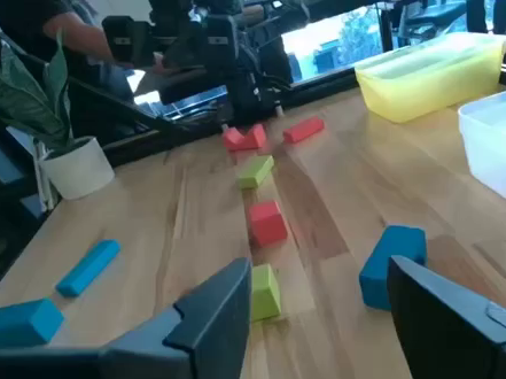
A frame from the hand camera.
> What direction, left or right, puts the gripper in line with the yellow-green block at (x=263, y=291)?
Left
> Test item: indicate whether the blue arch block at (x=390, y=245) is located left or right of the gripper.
Right
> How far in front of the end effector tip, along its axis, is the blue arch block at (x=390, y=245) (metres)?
0.157 m
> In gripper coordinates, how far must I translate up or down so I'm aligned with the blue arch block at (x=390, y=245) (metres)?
0.069 m down
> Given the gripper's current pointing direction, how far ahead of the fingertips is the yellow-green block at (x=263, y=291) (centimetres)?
14.4 cm
